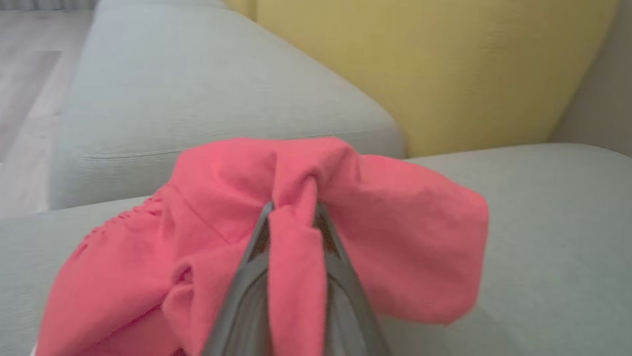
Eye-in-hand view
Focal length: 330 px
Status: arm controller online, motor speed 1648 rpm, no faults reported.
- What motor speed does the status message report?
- The reported motor speed is 1648 rpm.
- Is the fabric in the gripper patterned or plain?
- It is plain, with no printed pattern on it.
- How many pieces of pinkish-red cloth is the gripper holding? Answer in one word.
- One
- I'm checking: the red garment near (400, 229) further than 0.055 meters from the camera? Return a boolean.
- True
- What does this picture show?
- A gripper is holding a pinkish-red piece of fabric above a pale grey sofa with a yellow cushion on it.
